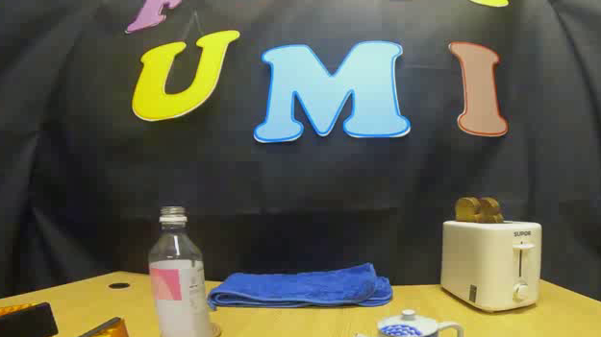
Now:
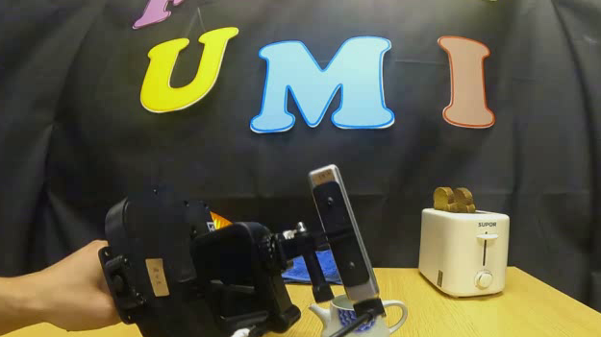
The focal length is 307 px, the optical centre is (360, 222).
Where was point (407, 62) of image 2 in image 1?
[418, 68]
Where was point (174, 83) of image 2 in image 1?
[170, 89]
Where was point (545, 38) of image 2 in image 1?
[550, 45]
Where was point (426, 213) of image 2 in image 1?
[449, 225]
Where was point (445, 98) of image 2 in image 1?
[459, 105]
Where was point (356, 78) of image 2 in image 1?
[367, 84]
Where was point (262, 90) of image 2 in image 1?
[266, 97]
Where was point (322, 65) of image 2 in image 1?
[331, 70]
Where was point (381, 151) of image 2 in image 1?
[396, 160]
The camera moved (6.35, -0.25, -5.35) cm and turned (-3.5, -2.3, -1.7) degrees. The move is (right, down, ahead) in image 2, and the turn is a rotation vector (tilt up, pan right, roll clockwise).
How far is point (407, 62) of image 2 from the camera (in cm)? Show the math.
Match in image 1: (418, 68)
Lens distortion: too large to triangulate
Depth: about 69.6 cm
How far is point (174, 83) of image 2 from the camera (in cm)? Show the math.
Match in image 1: (170, 89)
Lens distortion: too large to triangulate
Depth: about 66.8 cm
